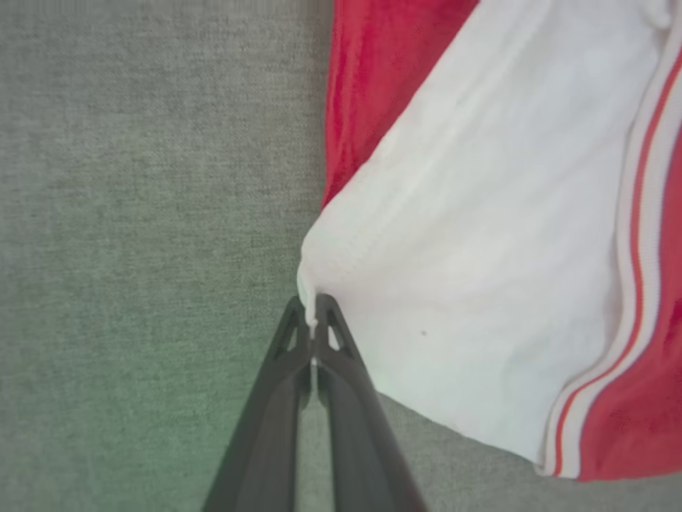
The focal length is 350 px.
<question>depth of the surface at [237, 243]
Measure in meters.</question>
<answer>0.108 meters</answer>
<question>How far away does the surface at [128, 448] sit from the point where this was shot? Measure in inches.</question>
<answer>4.0 inches</answer>
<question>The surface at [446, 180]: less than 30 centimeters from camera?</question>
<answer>Yes</answer>
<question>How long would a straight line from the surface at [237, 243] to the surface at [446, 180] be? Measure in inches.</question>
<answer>2.7 inches</answer>
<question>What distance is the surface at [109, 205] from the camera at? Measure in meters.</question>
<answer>0.100 meters</answer>
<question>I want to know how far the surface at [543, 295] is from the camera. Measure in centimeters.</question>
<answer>12.5 centimeters</answer>
